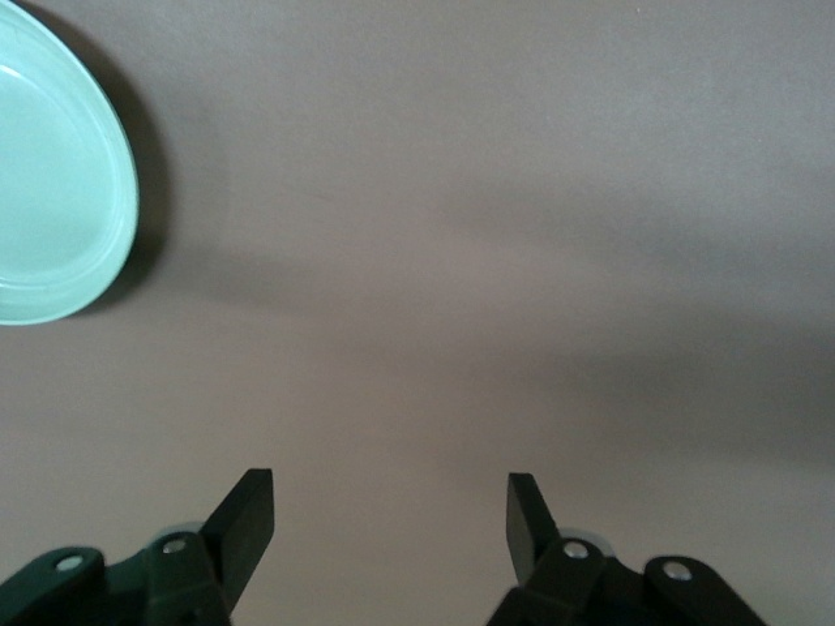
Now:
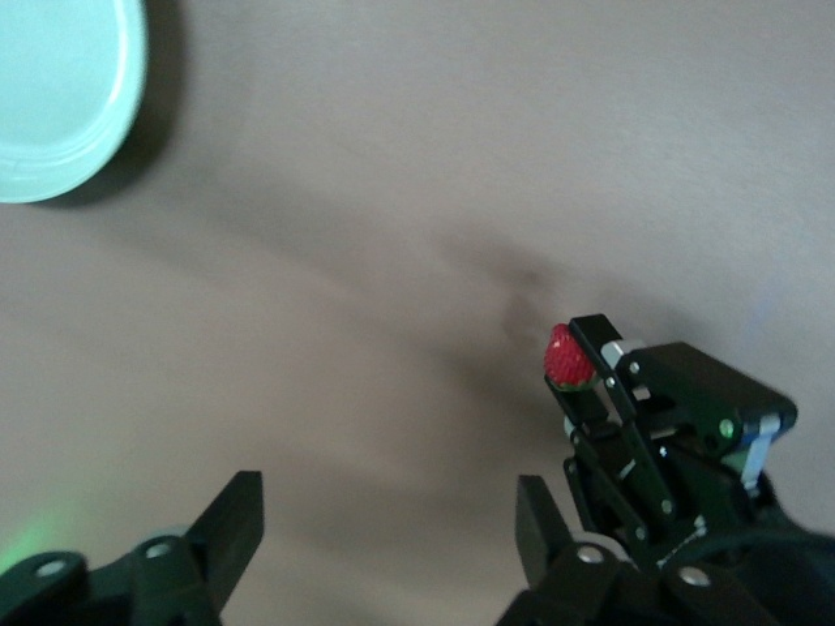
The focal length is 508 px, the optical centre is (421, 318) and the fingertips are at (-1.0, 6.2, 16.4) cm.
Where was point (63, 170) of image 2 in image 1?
[87, 281]
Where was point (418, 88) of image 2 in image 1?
[365, 130]
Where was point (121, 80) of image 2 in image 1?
[118, 192]
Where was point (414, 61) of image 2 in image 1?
[356, 110]
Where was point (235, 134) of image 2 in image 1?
[222, 211]
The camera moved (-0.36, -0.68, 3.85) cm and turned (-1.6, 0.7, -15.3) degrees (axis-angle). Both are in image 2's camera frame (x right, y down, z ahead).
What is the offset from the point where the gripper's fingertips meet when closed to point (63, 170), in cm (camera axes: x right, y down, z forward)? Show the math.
Same point in image 1: (87, 281)
Lens distortion: small
With the camera's turn undone = (87, 281) rotated by (1.6, -0.7, 15.3) degrees = (100, 178)
Parallax in x = 100 − 63 = 37 px
Pixels from centre = 100 − 421 = -321 px
Depth = (focal length × move right − pixels from centre × move ahead) ÷ parallax = (508 × (-0.36) − (-321) × 3.85) ÷ 37 = (-182.88 − (-1235.85)) ÷ 37 = 1052.97 ÷ 37 = 28.5 cm
Right of the camera ≈ -20.4 cm
Down from the camera ≈ -8.5 cm
From the fingertips = (right, down, depth) − fingertips = (-20.4, -8.5, 28.5) − (-1.0, 6.2, 16.4) = (-19.4, -14.7, 12.1) cm
Between the fingers? no
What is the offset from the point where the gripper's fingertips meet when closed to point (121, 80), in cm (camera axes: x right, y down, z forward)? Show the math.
Same point in image 1: (118, 192)
Lens distortion: small
With the camera's turn undone = (118, 192) rotated by (1.6, -0.7, 15.3) degrees = (153, 98)
Parallax in x = 153 − 121 = 32 px
Pixels from centre = 153 − 421 = -268 px
Depth = (focal length × move right − pixels from centre × move ahead) ÷ parallax = (508 × (-0.36) − (-268) × 3.85) ÷ 32 = (-182.88 − (-1031.8)) ÷ 32 = 848.92 ÷ 32 = 26.5 cm
Right of the camera ≈ -15.9 cm
Down from the camera ≈ -12.6 cm
From the fingertips = (right, down, depth) − fingertips = (-15.9, -12.6, 26.5) − (-1.0, 6.2, 16.4) = (-14.9, -18.8, 10.1) cm
Between the fingers? no
